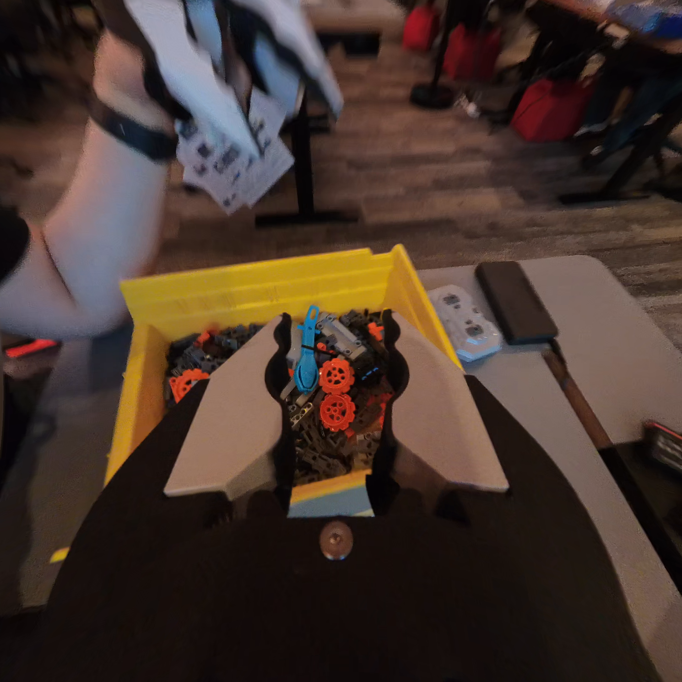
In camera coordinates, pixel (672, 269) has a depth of 146.3 cm.
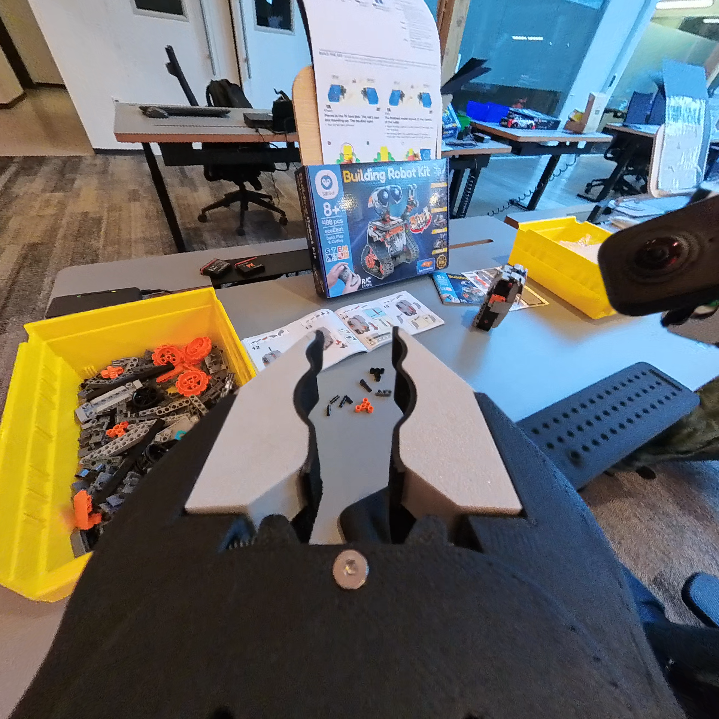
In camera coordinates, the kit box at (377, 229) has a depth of 59.4 cm.
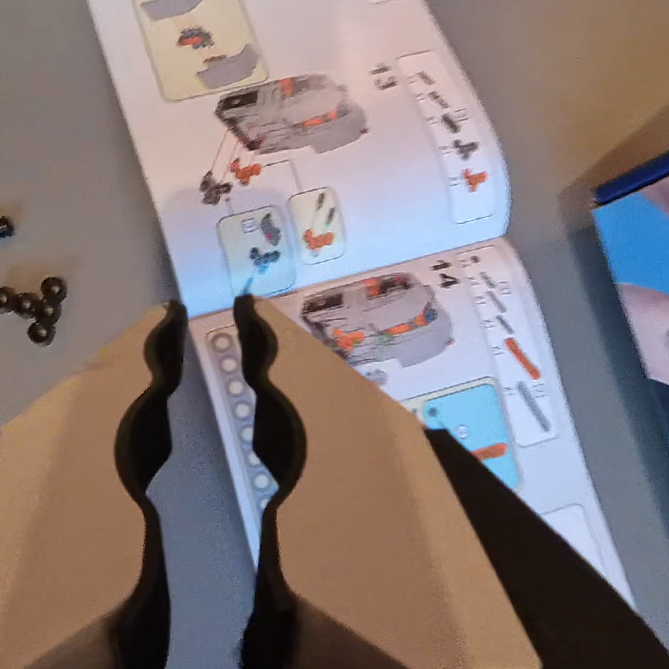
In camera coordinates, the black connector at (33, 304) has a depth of 20.7 cm.
